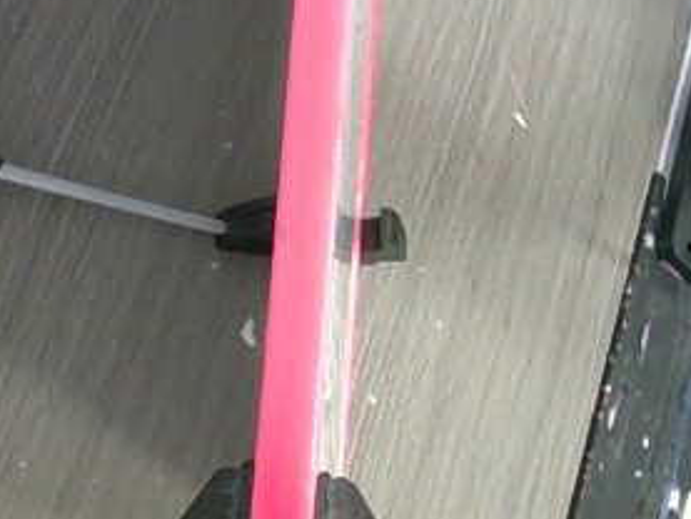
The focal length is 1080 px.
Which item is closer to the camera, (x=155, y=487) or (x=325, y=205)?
(x=325, y=205)

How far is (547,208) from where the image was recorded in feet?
1.663

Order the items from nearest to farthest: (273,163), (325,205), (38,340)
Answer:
(325,205)
(38,340)
(273,163)

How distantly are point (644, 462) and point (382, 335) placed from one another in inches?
7.00

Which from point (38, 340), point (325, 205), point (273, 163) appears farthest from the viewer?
point (273, 163)

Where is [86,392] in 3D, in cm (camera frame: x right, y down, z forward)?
(-8.4, 4.3, 34.2)

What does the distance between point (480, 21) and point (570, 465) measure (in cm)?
20.4

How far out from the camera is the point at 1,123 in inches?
13.30

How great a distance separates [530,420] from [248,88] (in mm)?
194

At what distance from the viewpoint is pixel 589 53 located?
0.543 meters

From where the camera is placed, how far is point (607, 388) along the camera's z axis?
0.517 m

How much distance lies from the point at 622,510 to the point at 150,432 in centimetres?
25.9

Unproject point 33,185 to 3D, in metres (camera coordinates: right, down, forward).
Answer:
(-0.099, -0.023, 0.339)

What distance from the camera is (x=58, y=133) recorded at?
35.0cm

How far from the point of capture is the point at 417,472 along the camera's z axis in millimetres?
432

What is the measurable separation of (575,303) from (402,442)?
5.08 inches

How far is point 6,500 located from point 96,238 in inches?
3.53

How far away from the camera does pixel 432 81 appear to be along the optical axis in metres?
0.468

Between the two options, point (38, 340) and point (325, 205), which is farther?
point (38, 340)

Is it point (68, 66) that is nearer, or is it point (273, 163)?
point (68, 66)

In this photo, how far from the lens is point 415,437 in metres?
0.433

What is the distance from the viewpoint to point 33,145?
1.126 feet

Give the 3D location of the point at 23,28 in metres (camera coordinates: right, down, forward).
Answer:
(-0.103, -0.073, 0.347)
